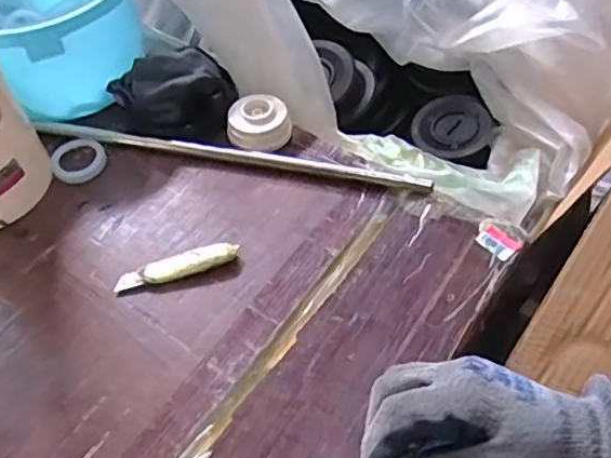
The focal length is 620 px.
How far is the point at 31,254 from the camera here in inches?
23.32

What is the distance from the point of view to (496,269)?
56.3cm

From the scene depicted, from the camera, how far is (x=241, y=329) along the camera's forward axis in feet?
1.753

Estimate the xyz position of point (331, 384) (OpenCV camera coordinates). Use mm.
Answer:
(21, 125, 501)

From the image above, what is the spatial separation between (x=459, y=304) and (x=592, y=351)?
0.367 ft

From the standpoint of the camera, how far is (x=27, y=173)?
61.2cm

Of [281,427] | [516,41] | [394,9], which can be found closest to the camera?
[281,427]

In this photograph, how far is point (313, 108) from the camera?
708 mm

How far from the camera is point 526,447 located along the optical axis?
31.7 cm

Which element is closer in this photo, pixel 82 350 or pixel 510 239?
pixel 82 350

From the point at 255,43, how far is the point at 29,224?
0.986 feet

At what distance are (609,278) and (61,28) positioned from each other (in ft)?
1.841

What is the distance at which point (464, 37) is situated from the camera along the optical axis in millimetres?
727

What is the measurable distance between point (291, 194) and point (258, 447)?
0.833 feet

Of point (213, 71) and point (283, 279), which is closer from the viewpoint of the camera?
point (283, 279)

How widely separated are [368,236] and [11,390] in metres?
0.335

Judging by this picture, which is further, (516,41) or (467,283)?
(516,41)

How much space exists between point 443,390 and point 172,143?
0.433m

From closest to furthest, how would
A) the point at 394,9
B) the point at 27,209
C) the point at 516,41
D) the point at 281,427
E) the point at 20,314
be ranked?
the point at 281,427, the point at 20,314, the point at 27,209, the point at 516,41, the point at 394,9

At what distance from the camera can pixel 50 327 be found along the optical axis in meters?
0.539

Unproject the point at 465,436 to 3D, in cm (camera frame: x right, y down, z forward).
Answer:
(8.5, 11.1, 33.1)

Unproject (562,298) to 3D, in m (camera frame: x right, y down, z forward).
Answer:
(0.217, 0.059, 0.525)

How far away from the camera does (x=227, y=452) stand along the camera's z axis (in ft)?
1.543
